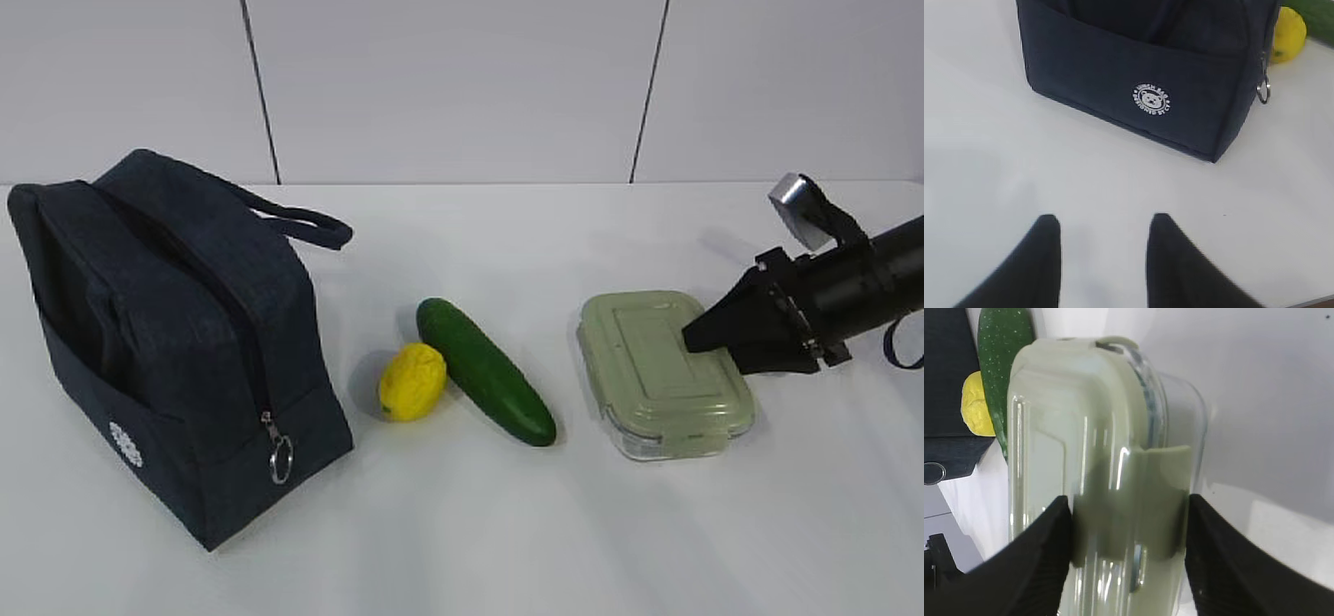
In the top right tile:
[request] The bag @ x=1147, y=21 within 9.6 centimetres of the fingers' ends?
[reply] no
